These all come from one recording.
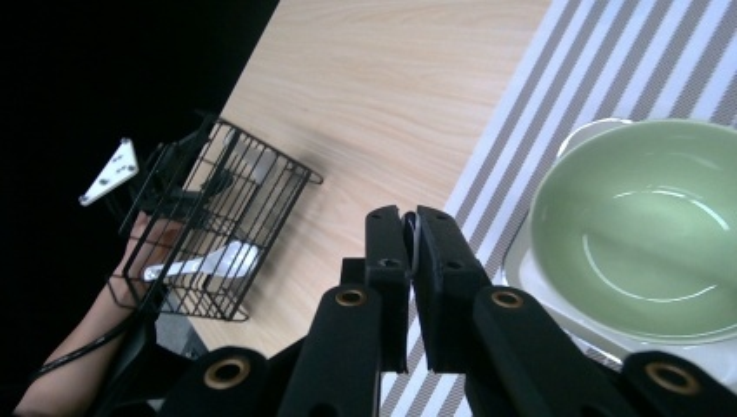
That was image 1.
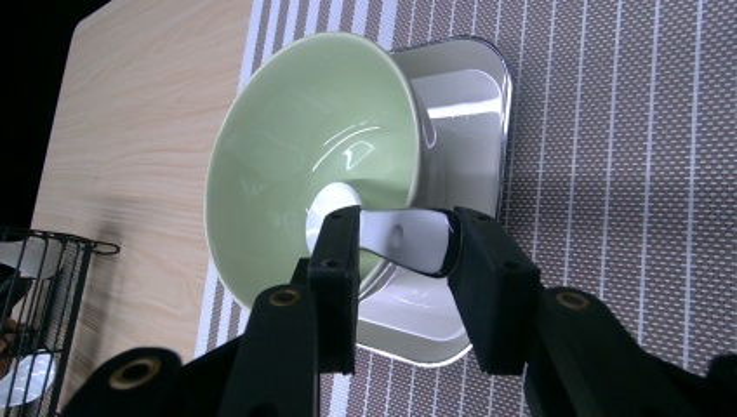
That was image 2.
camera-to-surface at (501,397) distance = 16 cm.
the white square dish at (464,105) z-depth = 19 cm.
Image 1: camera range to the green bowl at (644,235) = 24 cm.
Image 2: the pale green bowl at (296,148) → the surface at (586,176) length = 14 cm.
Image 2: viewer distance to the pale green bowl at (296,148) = 21 cm.
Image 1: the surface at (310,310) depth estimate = 41 cm.
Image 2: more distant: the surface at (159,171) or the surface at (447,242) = The surface at (159,171).
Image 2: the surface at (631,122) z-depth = 15 cm.
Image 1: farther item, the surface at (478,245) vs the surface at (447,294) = The surface at (478,245).
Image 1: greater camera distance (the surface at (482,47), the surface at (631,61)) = The surface at (482,47).
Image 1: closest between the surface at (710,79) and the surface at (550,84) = The surface at (710,79).
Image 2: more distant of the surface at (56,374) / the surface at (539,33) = The surface at (56,374).
